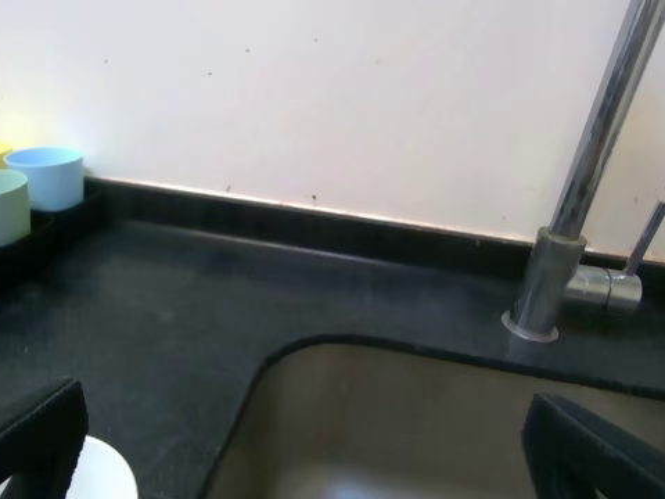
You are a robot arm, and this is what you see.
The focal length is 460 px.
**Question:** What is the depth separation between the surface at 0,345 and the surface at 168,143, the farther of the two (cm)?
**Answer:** 17.5

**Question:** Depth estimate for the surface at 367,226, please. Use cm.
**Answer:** 48.9

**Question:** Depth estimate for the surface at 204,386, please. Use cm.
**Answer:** 30.8

